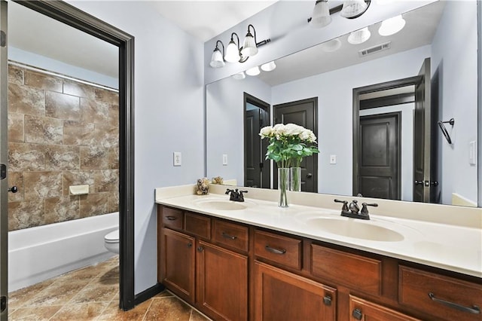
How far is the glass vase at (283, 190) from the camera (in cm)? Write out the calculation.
Edge pixels: (283, 167), (283, 207)
Actual span ≈ 28.8 cm
Span in pixels = 207 - 167 = 40 px
Focal length ≈ 210 px
Depth = focal length × actual span / span in pixels = 210 × 28.8 / 40 = 151.2 cm
